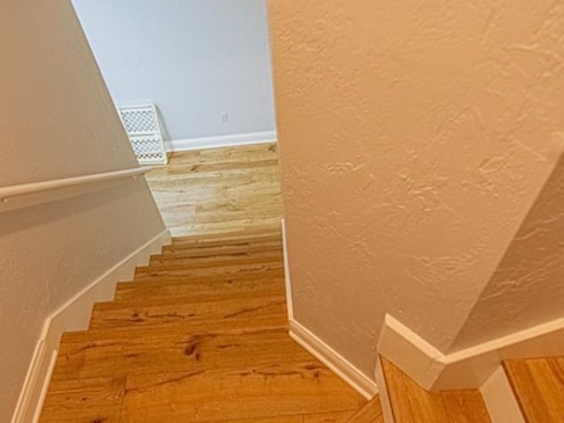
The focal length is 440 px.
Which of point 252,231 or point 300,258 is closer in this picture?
point 300,258

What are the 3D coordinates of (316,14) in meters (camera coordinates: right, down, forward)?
(0.06, -0.34, 0.76)

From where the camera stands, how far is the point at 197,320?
164 centimetres

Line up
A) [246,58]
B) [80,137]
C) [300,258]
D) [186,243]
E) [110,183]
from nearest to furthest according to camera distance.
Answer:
1. [300,258]
2. [80,137]
3. [110,183]
4. [186,243]
5. [246,58]

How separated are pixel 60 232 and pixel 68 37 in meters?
0.93

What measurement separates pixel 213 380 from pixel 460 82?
1.14 m

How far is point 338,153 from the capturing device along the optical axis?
2.95 ft

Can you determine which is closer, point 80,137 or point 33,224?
point 33,224

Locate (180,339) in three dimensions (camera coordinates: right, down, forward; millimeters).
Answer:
(-359, 455, 1526)

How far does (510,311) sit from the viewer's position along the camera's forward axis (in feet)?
2.76

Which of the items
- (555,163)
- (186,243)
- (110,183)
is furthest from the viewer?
(186,243)

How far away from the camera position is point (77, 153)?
1939 millimetres

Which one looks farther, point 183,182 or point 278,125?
point 183,182

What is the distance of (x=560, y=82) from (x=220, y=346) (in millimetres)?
1280

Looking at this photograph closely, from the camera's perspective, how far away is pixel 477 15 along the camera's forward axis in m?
0.56

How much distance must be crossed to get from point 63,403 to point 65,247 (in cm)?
62

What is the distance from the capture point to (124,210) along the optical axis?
2659mm

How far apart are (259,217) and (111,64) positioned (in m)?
2.19

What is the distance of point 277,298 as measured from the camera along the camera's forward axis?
1744 mm

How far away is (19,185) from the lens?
133 cm

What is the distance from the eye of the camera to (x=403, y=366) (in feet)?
3.66

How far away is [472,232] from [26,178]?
4.49ft

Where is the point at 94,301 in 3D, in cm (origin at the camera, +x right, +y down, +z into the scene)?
(-85, 41, 195)
